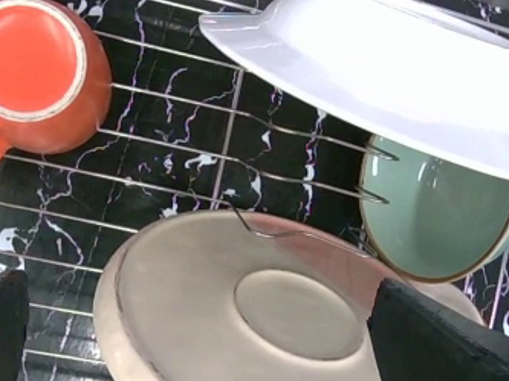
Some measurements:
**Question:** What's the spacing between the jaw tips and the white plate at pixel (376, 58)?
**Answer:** about 6.1 inches

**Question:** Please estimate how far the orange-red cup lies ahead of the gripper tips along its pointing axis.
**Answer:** about 5.9 inches

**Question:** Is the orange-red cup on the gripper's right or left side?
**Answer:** left

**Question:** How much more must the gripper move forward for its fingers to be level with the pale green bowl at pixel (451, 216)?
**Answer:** about 6.1 inches

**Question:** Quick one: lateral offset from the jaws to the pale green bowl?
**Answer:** right by 6.2 inches

